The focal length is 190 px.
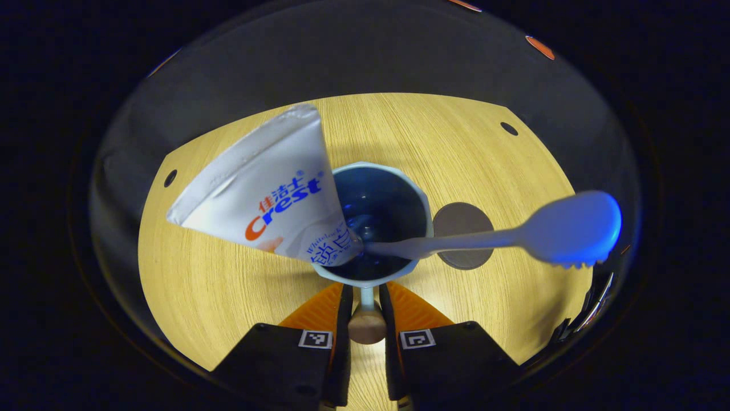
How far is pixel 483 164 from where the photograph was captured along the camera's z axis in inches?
11.04

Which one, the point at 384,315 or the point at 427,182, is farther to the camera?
the point at 427,182

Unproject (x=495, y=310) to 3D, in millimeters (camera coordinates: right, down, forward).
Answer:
(188, 167, 171)

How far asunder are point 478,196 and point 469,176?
1.61 inches

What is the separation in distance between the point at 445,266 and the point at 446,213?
0.09 meters

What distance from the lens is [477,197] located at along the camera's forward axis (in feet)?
0.83

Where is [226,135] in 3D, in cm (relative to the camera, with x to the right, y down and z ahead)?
(-32.1, -19.4, 29.9)

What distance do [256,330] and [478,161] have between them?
38.8cm

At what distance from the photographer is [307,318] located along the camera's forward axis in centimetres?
8.0

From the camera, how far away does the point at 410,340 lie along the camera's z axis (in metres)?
0.06

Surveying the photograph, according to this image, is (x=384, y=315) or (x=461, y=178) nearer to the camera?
(x=384, y=315)

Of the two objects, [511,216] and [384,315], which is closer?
[384,315]

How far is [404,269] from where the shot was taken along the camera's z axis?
3.75 inches

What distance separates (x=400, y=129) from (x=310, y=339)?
352 millimetres

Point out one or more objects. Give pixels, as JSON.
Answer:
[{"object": "cup", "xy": [381, 222]}, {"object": "coaster", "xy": [463, 235]}]

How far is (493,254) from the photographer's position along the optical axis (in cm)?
20.9

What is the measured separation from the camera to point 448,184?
0.26 meters

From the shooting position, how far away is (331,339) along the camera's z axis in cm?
6.3
